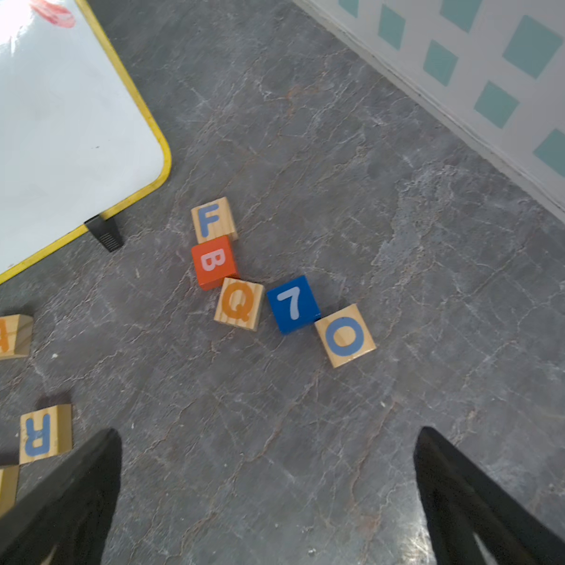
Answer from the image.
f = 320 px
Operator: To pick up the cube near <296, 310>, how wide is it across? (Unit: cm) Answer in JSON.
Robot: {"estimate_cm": 3.0}
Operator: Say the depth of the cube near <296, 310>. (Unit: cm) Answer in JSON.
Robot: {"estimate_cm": 21.7}
